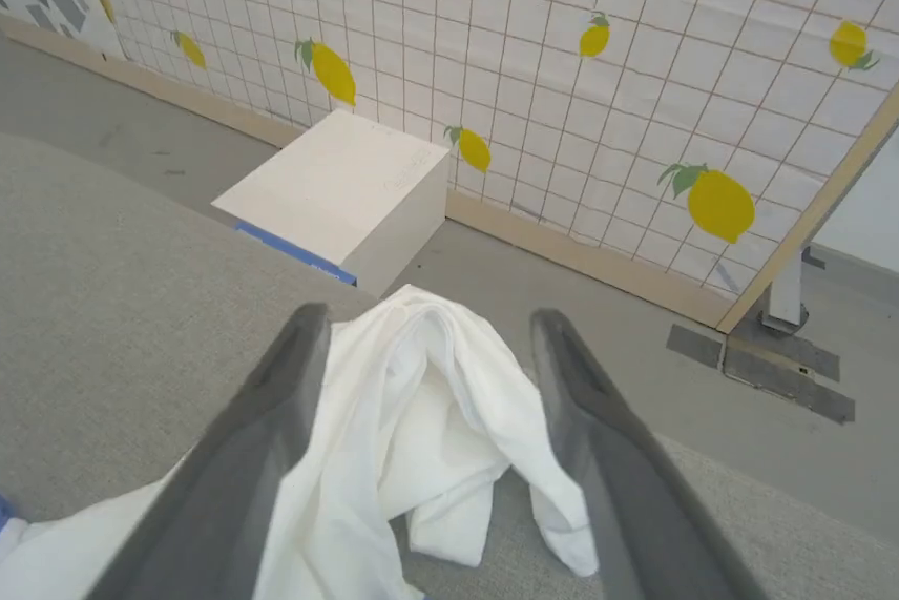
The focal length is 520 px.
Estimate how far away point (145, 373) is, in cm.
28.2
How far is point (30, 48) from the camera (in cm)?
133.1
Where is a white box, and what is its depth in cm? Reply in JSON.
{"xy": [336, 191], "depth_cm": 73.8}
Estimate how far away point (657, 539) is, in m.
0.062
